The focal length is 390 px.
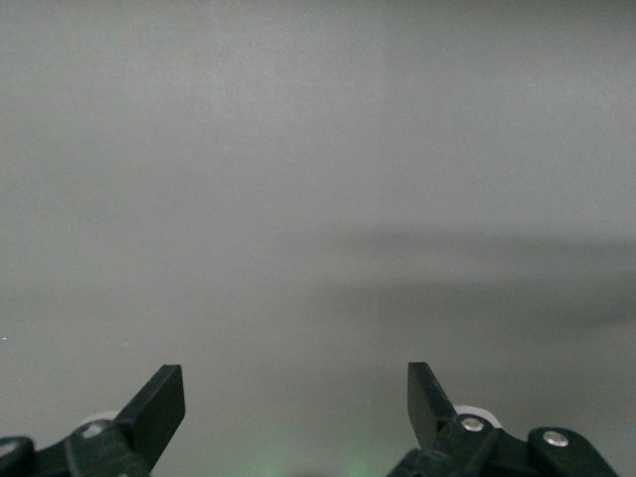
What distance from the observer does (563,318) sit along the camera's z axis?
56.2 cm

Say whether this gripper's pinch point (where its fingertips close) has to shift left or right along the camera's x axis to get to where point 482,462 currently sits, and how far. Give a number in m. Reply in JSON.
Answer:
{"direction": "right", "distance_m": 0.049}

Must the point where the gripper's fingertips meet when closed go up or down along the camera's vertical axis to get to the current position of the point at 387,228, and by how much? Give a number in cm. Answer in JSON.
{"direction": "up", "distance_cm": 8.3}

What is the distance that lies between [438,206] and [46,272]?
57.2cm

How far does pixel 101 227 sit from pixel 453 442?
56.4 cm

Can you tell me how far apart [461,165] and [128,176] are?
44.7 cm

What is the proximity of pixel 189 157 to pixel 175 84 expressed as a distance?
0.09 metres

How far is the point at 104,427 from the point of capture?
107 mm

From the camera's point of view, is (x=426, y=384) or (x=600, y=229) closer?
(x=426, y=384)

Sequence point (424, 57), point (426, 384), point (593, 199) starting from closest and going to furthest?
point (426, 384) → point (424, 57) → point (593, 199)

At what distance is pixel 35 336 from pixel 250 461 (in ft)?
1.30

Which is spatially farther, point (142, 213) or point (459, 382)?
point (459, 382)

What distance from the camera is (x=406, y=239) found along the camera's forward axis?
0.54 m

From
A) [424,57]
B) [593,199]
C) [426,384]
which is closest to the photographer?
[426,384]

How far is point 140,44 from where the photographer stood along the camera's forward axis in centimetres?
47.7

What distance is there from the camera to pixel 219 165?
0.51 m

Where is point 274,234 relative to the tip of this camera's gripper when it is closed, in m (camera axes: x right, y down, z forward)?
(-0.054, -0.074, 0.373)

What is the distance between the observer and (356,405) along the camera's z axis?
1.992 ft

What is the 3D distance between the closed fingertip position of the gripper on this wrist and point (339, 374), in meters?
0.45

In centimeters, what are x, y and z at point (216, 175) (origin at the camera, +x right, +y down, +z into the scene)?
(-14.1, -9.1, 51.8)

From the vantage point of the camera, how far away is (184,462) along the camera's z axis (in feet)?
2.12

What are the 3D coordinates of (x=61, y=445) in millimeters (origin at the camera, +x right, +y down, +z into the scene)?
(-72, 57, 106)

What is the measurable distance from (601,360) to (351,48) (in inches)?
22.83

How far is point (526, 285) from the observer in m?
0.55

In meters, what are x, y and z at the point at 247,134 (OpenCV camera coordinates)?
(-0.096, -0.141, 0.503)

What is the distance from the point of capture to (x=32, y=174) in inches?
20.56
